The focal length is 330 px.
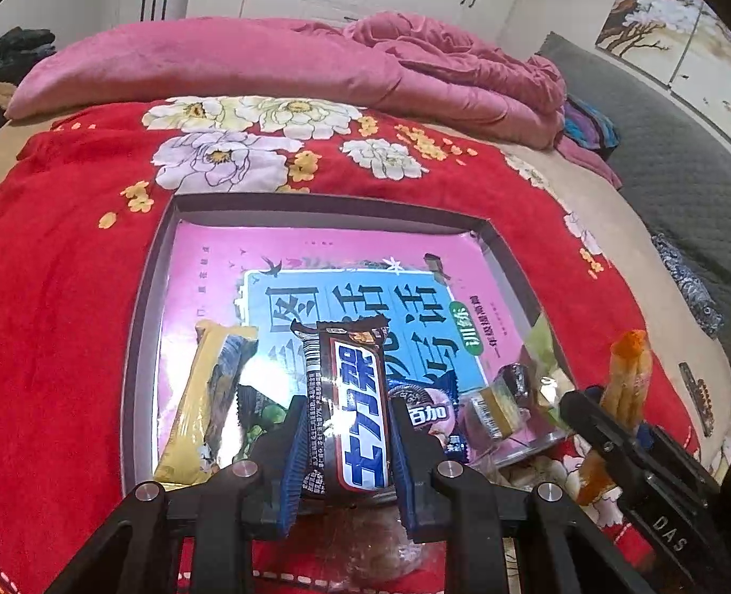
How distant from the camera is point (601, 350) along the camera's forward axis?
11.79 inches

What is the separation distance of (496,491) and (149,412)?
174 millimetres

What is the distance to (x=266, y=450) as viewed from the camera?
0.275ft

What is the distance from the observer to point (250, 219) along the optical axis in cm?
25.5

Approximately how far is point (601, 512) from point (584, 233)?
0.416 meters

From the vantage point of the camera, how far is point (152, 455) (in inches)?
5.31

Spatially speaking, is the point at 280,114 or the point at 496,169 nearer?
the point at 280,114

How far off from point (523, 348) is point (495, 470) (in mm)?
132

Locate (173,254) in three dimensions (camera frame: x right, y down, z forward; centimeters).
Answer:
(-14.1, -3.4, 21.3)

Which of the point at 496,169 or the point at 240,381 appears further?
the point at 496,169

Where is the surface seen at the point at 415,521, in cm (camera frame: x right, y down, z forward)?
(1.2, 5.1, 6.2)

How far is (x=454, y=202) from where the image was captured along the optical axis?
356mm

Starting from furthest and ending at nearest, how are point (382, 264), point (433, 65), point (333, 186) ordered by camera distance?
point (433, 65), point (333, 186), point (382, 264)

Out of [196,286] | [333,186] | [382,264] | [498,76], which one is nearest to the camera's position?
[196,286]

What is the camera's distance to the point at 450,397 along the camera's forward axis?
18.2 cm

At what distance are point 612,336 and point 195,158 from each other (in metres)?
0.514

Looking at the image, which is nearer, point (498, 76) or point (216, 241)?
point (216, 241)

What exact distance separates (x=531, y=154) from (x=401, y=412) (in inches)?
35.91

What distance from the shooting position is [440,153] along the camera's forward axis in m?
0.436

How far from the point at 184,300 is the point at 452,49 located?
88.1 cm

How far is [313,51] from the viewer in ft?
1.554

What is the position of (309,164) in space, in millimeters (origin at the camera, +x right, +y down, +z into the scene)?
(-55, -134, 312)

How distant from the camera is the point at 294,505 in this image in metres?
0.072
